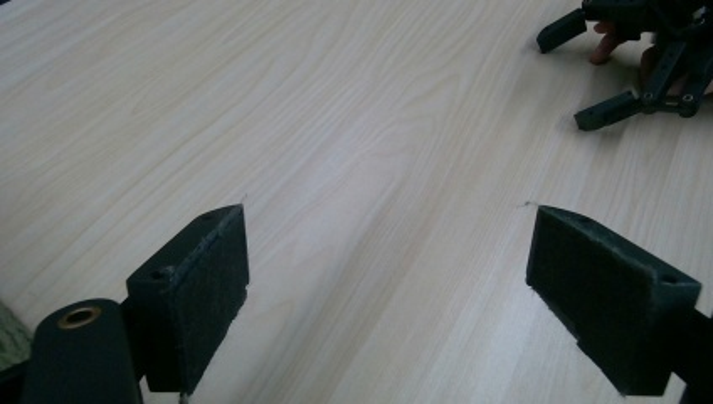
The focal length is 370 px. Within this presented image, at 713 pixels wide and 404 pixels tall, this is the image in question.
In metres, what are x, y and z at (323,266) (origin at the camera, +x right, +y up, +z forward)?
(-0.021, -0.040, 0.228)

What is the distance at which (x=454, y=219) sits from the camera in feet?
0.831

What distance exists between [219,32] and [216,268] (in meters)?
0.308

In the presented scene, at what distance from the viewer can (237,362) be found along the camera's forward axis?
0.198 m

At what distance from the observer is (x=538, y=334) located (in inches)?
8.70

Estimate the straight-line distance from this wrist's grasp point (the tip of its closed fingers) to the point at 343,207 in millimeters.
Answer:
137

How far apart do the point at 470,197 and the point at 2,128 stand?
1.098ft

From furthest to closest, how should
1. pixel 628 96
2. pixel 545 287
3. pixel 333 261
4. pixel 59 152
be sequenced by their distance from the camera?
pixel 628 96
pixel 59 152
pixel 333 261
pixel 545 287

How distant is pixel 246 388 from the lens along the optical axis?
19.3 centimetres

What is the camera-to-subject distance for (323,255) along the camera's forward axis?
0.761 ft

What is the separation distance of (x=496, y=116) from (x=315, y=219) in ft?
0.582

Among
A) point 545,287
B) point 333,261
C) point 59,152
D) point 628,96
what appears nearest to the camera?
point 545,287

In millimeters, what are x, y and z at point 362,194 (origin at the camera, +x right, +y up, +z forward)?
(4, 5, 256)

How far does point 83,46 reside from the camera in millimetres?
300

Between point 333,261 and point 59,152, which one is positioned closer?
point 333,261

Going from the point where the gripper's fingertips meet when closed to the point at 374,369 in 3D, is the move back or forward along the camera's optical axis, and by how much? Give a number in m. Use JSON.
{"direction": "forward", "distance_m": 0.090}

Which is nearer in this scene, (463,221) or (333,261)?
(333,261)

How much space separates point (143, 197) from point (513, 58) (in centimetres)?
33.5

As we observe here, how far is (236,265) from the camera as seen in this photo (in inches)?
3.55

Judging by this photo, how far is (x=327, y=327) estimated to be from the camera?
0.693 feet

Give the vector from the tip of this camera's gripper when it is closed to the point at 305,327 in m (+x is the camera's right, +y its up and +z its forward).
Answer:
(-0.039, -0.065, 0.097)

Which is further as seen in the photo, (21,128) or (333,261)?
(21,128)

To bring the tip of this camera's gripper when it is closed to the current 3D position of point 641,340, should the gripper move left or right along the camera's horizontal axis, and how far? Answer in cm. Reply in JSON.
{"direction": "right", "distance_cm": 4.2}

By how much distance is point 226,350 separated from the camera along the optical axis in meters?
0.200

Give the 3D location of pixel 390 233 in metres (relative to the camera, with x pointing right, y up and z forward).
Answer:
(0.023, -0.021, 0.244)

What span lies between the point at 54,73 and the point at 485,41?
0.372 m

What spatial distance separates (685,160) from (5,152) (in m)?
0.514
